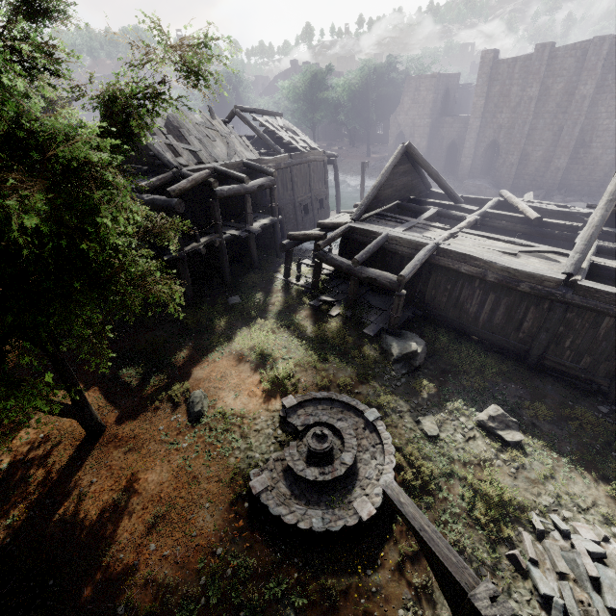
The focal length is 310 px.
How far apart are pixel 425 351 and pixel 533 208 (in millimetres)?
12163

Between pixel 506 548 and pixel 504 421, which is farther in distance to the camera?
pixel 504 421

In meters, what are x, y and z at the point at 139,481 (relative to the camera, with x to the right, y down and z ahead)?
(-4.70, 4.84, 8.58)

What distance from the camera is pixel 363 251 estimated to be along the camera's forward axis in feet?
44.3

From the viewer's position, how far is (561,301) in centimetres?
1053

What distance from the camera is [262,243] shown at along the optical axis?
21.8m

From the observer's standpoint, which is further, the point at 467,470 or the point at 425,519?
the point at 467,470

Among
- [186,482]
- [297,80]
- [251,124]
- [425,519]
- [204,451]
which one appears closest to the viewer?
[425,519]

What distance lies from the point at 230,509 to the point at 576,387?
12.3 metres

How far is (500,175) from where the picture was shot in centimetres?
3534

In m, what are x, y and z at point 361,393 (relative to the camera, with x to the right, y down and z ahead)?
(1.92, 3.06, 11.06)

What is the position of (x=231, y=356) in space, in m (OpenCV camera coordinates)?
(-3.15, 2.00, 12.66)

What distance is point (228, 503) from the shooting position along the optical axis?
318 inches

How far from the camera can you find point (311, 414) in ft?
31.2

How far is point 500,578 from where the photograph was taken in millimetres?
6773

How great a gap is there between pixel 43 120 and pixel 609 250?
702 inches

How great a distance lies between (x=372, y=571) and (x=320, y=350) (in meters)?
7.39

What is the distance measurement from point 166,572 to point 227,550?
134 cm

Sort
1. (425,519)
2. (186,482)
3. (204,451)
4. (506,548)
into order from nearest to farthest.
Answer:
(425,519) → (506,548) → (186,482) → (204,451)

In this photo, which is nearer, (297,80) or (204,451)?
(204,451)

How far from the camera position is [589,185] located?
98.6ft

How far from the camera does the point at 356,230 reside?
15.4m

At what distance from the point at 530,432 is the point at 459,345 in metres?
3.49
